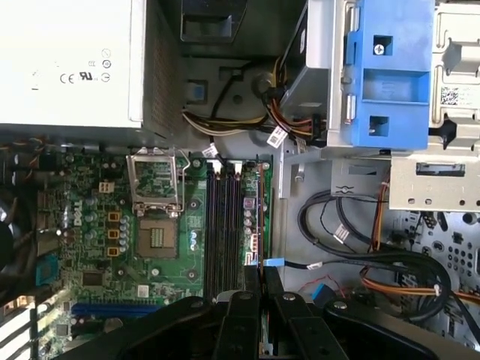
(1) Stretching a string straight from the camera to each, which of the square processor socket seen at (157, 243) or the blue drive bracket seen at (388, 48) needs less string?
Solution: the blue drive bracket
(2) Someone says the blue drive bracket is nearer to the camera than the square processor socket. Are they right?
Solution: yes
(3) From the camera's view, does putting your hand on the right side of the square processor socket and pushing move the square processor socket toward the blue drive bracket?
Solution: no
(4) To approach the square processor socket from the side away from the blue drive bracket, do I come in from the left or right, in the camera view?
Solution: left
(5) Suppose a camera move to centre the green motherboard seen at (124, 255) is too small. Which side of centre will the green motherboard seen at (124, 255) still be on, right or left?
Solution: left
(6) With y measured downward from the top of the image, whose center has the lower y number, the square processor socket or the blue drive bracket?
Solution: the blue drive bracket
